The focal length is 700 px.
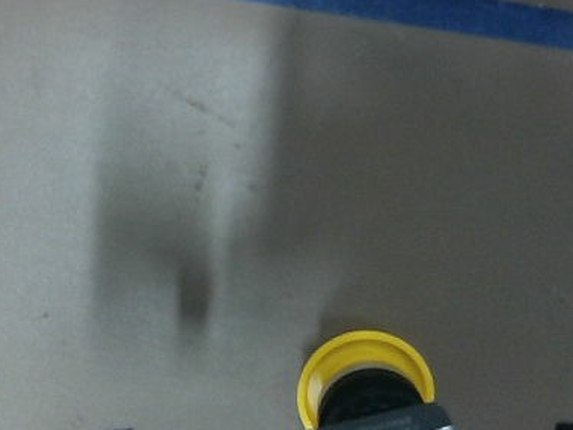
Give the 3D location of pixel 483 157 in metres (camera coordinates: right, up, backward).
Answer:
(0.055, 0.016, -0.194)

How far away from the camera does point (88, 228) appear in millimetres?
196

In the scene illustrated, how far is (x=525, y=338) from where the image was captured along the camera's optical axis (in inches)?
8.13

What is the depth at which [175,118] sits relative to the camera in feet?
0.624

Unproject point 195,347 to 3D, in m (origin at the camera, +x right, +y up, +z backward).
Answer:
(-0.027, -0.039, -0.205)

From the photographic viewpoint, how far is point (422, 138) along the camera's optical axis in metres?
0.193

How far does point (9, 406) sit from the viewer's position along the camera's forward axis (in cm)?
20.7

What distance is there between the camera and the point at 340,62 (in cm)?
18.8

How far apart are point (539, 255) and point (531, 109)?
42mm

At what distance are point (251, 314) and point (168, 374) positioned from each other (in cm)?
3.1

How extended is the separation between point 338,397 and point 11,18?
0.429 ft

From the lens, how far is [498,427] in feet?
0.697

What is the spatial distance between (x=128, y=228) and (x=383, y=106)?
7.9 centimetres

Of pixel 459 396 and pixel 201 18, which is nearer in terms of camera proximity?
pixel 201 18

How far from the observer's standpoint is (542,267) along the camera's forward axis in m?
0.202

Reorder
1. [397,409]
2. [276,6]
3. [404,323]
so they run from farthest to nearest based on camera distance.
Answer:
[404,323]
[276,6]
[397,409]

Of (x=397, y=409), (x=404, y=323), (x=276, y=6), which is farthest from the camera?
(x=404, y=323)

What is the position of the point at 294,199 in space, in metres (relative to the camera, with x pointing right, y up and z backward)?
(0.002, 0.004, -0.196)

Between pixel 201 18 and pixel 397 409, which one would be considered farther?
pixel 201 18

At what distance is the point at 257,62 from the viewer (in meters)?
0.187

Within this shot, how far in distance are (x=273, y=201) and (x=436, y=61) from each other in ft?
0.193

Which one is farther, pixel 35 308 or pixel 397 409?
pixel 35 308
